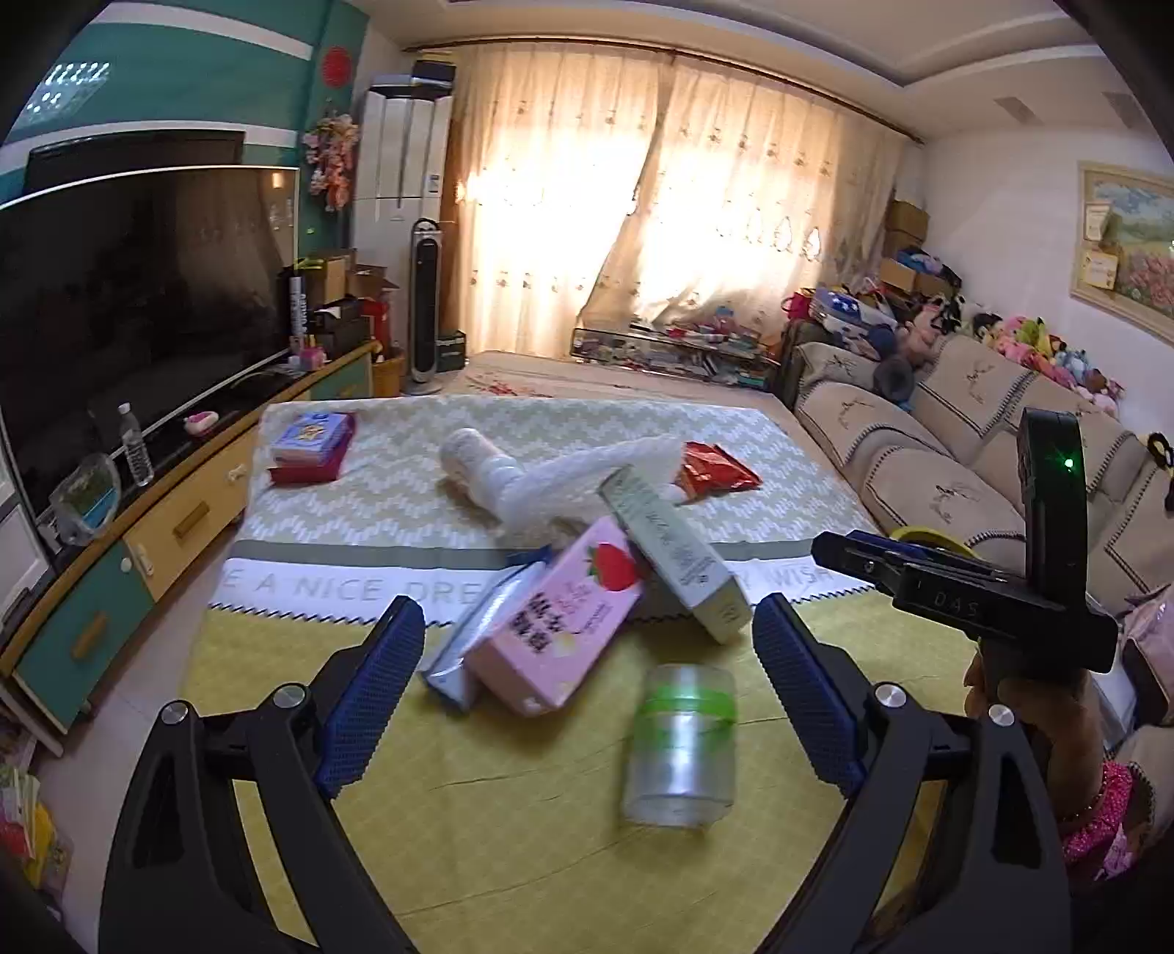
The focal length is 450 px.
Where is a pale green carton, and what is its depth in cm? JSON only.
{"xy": [678, 557], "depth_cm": 25.1}
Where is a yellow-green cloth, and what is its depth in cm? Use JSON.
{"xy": [513, 843], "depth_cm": 15.8}
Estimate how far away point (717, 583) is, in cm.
23.4
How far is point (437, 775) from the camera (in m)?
0.182
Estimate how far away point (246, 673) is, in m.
0.197
